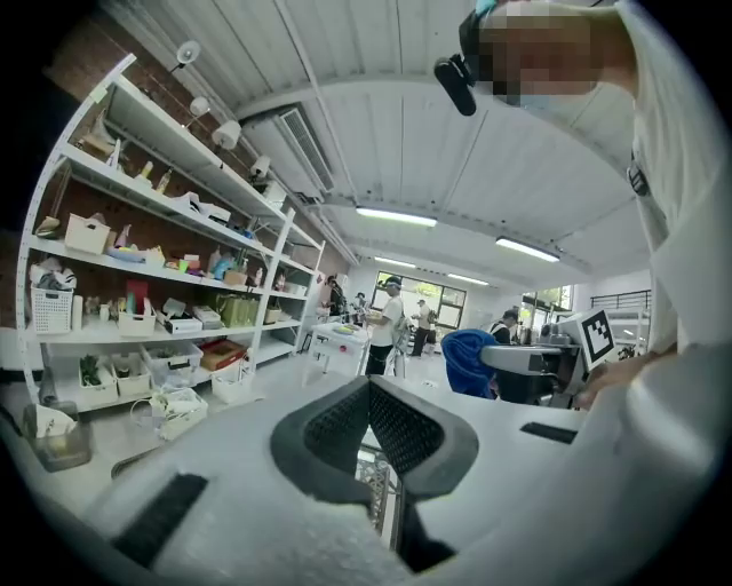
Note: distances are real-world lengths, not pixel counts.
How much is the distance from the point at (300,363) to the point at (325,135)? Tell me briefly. Approximately 318 cm.
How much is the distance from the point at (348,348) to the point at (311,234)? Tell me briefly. Approximately 272 cm.
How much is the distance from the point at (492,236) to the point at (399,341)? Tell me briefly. Approximately 234 cm.
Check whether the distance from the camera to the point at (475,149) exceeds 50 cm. Yes.
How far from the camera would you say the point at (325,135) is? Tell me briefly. About 160 cm from the camera.
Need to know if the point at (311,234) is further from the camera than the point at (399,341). Yes.
